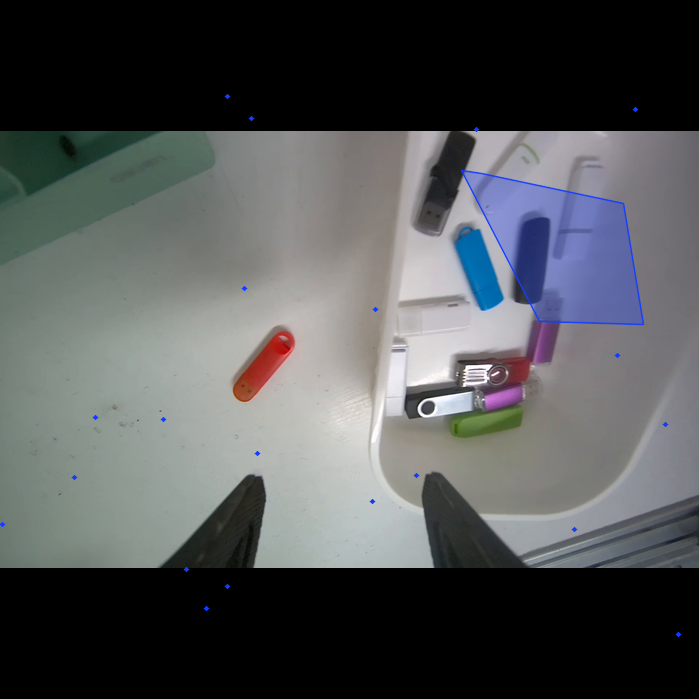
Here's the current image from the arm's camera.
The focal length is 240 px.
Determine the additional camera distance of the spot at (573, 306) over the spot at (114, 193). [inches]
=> 1.9 inches
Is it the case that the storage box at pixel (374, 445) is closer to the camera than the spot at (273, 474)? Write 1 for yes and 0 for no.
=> 1
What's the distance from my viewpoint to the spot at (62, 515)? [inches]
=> 8.8 inches
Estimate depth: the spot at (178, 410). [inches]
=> 7.9 inches
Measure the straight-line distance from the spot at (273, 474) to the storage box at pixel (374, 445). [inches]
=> 5.1 inches
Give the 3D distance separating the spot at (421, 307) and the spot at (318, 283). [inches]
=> 3.1 inches
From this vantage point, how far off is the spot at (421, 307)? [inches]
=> 7.1 inches
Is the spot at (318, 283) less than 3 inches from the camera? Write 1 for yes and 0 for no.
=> 0
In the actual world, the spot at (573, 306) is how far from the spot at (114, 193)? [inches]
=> 12.5 inches
